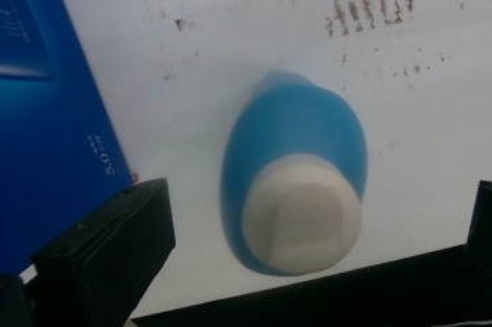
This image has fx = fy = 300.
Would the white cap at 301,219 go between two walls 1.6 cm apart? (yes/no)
No.
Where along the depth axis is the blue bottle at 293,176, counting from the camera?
7.5 cm.
